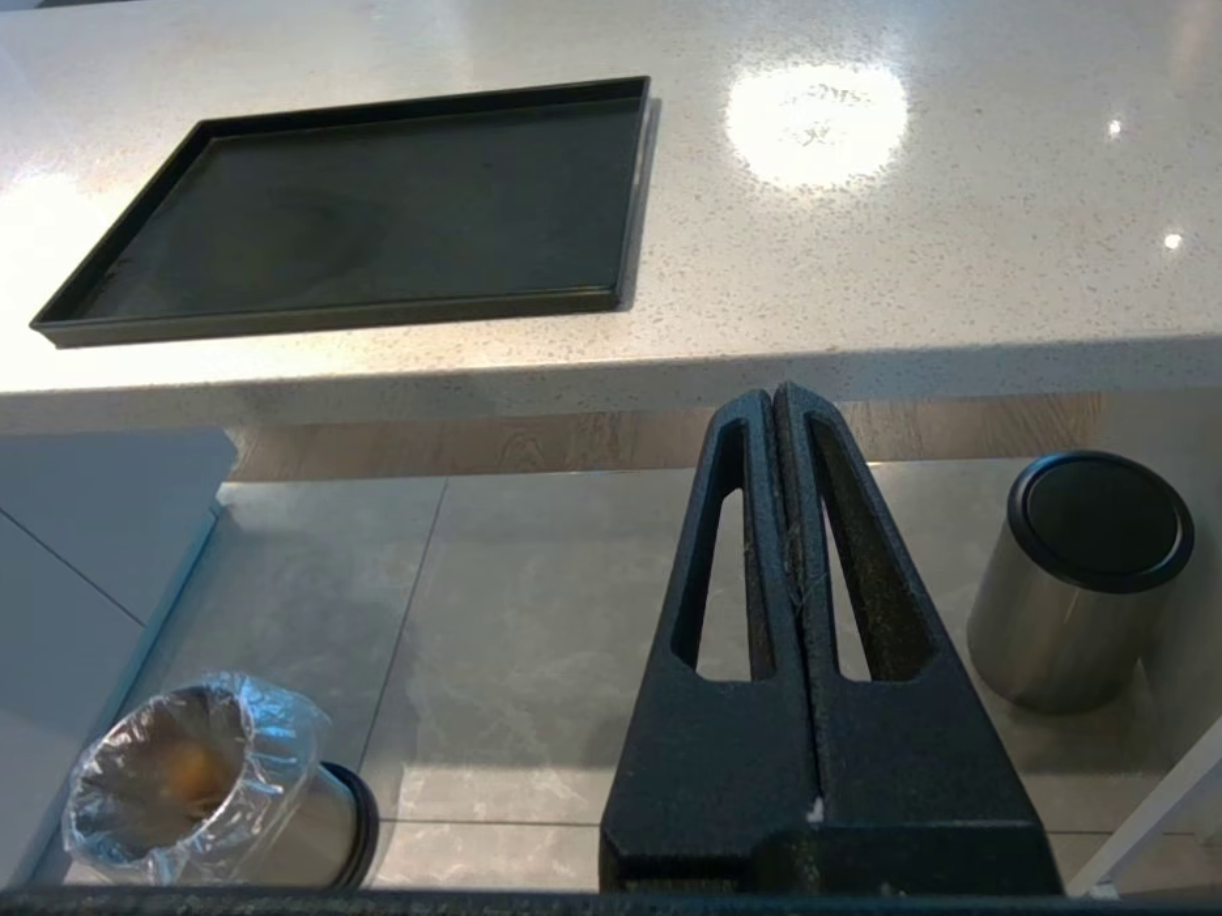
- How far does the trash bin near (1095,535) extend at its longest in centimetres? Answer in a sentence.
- My estimate is 35.0 cm.
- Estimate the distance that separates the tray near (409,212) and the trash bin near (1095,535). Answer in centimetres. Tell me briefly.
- ~78.9 cm
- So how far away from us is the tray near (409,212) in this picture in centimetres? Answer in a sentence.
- That's 55.1 cm.
